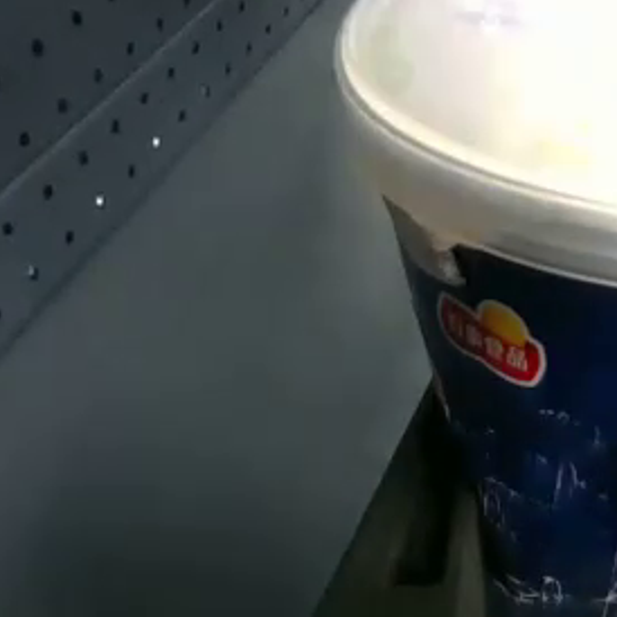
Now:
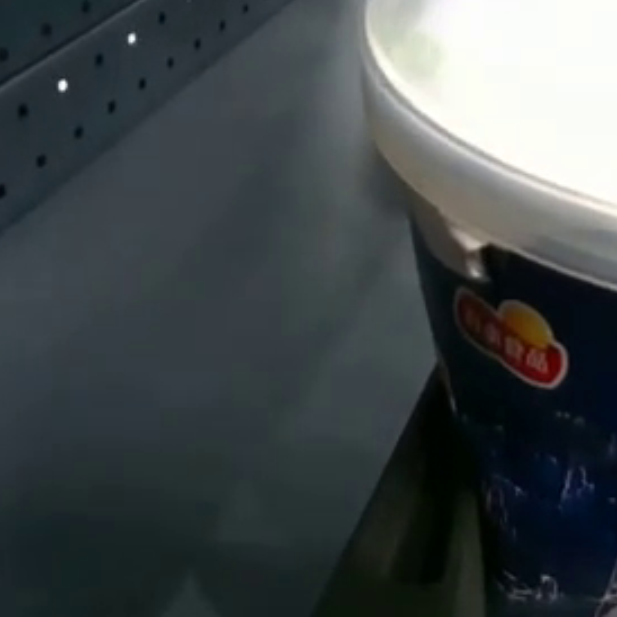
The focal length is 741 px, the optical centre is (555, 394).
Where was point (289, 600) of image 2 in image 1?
hidden
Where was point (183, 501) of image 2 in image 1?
[284, 518]
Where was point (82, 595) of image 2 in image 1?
[207, 614]
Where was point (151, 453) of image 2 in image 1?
[249, 475]
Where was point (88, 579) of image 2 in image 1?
[210, 599]
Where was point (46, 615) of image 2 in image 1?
out of view
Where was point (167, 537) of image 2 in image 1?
[275, 553]
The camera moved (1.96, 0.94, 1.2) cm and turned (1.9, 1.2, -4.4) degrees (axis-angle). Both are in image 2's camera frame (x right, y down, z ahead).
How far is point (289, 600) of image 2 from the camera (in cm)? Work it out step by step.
In image 1: hidden, so can't triangulate
Depth ≈ 23.1 cm
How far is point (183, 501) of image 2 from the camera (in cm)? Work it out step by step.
In image 1: (284, 518)
Lens distortion: small
Without the rotation = (284, 518) rotated by (-1.9, -1.2, 4.4) degrees = (255, 522)
Disparity in x = 255 - 183 = 72 px
Pixels from centre = 255 - 555 = -300 px
Depth = (focal length * move right - pixels from centre * move ahead) / disparity = (741 * 1.96 - (-300) * 1.2) / 72 = (1452.36 - (-360)) / 72 = 1812.36 / 72 = 25.2 cm
